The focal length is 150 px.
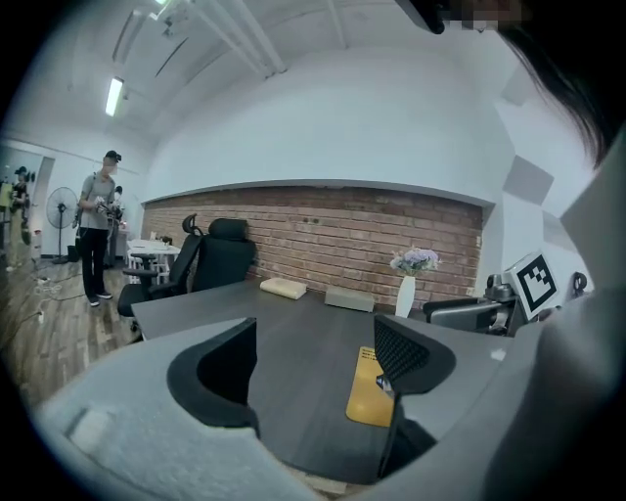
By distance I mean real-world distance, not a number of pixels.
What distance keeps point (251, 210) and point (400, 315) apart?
47.89 inches

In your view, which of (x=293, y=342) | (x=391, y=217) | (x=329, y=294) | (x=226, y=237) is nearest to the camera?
(x=293, y=342)

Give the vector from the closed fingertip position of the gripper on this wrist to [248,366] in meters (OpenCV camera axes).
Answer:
(-0.047, 0.017, -0.041)

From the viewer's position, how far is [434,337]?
1.89 inches

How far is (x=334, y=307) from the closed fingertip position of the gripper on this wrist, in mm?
638

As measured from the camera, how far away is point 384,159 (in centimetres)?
69.0

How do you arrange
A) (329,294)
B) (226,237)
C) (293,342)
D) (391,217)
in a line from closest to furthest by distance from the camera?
(293,342) < (329,294) < (391,217) < (226,237)

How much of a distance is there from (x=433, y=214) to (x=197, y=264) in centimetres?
170.8

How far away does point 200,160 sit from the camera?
1.244 meters

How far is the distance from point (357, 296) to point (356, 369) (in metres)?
0.416

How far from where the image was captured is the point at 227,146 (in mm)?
1100

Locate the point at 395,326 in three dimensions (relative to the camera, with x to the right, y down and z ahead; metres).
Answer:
(0.043, 0.042, 0.068)

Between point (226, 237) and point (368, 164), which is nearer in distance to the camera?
point (368, 164)

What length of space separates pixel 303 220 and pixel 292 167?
34.9cm

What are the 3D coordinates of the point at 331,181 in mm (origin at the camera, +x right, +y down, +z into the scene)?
(90, -383, 814)

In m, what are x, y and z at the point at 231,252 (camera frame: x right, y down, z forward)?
(-0.622, 0.042, 1.005)

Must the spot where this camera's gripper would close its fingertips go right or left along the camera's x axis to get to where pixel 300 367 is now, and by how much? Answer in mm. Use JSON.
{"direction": "left", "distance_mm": 44}

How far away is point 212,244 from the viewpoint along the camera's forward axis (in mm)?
1031

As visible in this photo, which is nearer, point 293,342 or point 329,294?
point 293,342

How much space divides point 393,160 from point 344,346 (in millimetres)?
883

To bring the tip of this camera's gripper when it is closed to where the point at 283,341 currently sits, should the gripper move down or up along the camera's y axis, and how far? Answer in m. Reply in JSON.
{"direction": "down", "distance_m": 0.228}

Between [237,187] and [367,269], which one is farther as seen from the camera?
[237,187]

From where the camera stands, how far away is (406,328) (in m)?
0.062

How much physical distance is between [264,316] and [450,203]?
3.780 ft

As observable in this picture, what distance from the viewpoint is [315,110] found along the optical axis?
2.729 feet

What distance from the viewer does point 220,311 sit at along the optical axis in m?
0.472

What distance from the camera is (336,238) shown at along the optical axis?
0.900m
